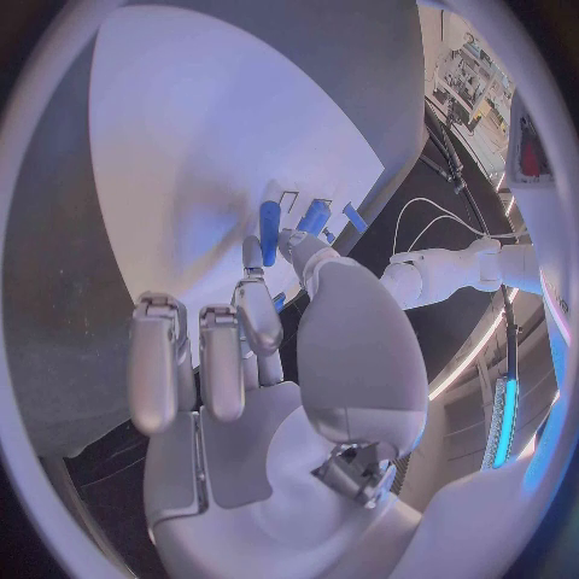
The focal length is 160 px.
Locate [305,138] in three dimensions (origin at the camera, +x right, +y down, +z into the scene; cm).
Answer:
(1.7, -9.3, 10.5)

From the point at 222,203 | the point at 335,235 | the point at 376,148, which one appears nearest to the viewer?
the point at 222,203

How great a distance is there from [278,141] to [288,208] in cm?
5.9

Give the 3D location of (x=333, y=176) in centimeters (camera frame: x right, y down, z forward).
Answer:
(5.8, -10.4, 16.7)

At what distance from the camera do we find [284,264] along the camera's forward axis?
256 mm

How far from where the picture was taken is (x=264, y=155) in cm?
9.5

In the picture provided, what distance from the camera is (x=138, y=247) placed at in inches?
2.86

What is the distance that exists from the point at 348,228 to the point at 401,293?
18.5cm

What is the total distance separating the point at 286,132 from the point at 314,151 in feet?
0.128

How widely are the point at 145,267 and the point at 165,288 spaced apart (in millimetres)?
29

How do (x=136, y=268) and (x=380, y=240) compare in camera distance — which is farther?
(x=380, y=240)

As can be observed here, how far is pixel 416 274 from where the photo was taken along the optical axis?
0.302 m

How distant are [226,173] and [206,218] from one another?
0.093ft

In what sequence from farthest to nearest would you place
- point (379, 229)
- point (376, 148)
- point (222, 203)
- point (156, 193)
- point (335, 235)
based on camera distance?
1. point (379, 229)
2. point (335, 235)
3. point (376, 148)
4. point (222, 203)
5. point (156, 193)

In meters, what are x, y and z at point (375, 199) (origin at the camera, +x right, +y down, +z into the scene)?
(0.254, -0.196, 0.381)

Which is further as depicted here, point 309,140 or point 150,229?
point 309,140

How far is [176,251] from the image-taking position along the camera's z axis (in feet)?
0.320

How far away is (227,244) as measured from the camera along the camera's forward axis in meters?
0.131

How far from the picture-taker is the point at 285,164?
0.368 feet

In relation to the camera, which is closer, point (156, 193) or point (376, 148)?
point (156, 193)

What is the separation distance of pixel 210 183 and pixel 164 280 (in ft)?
0.225

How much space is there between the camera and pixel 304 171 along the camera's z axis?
0.132 metres

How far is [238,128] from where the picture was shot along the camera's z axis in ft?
0.232
